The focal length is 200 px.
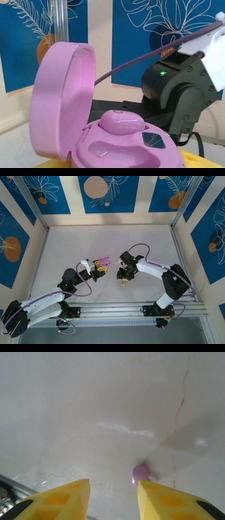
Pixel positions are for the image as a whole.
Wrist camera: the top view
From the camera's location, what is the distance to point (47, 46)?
2.750ft

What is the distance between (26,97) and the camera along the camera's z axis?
780mm

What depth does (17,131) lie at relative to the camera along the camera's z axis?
0.703 m

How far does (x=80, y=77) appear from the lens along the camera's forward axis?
9.6 centimetres

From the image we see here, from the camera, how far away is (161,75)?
22.3 centimetres

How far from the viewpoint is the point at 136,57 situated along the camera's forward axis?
763 mm

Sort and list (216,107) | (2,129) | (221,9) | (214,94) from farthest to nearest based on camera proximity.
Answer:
(2,129) → (216,107) → (221,9) → (214,94)

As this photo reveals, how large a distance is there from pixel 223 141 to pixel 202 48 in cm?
59.7

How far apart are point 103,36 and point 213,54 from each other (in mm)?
635

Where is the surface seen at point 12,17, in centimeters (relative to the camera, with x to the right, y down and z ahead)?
(-33.2, -22.0, 68.7)

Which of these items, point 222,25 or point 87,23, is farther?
point 87,23

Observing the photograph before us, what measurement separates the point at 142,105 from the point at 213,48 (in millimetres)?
103

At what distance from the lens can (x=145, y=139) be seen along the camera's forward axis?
0.250ft

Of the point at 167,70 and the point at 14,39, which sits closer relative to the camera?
the point at 167,70

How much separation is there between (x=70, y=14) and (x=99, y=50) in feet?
0.646

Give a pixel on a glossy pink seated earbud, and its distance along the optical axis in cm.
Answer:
[120,121], 8.3 cm

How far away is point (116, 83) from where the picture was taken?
829mm

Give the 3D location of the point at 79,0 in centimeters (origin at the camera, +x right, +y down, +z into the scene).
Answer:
(-13.3, -33.7, 81.9)
